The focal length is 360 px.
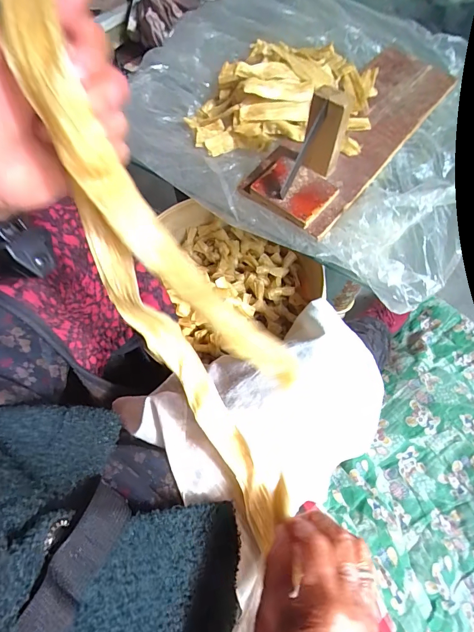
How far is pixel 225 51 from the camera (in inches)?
20.73

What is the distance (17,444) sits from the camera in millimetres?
277

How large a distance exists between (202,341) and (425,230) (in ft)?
1.09

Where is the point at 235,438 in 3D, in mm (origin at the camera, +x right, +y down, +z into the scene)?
(-2, 102, 303)

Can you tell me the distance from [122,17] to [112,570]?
1.50 m

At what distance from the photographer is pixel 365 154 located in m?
0.45

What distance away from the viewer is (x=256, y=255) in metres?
0.63

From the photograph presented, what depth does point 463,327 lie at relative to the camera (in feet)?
2.61

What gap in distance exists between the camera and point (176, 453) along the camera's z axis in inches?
12.67

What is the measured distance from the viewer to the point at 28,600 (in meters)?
0.19

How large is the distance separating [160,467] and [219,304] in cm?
17.3

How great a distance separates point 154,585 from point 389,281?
13.30 inches

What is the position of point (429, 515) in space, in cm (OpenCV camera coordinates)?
(33.3, 34.5, 62.8)

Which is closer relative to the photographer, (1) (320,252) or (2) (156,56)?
(1) (320,252)

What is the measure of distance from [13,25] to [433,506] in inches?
31.18

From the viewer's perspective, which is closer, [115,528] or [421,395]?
[115,528]

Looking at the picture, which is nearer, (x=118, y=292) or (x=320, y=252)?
(x=118, y=292)

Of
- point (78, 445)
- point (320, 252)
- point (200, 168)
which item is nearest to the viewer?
point (78, 445)

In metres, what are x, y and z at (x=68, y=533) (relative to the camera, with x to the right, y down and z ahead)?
(-0.105, 0.136, 0.227)

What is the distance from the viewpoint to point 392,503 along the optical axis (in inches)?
24.90

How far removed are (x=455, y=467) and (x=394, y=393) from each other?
5.93 inches

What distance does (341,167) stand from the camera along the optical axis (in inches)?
17.17

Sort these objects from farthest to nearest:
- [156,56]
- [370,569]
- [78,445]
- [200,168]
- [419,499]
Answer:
[419,499] → [156,56] → [200,168] → [78,445] → [370,569]
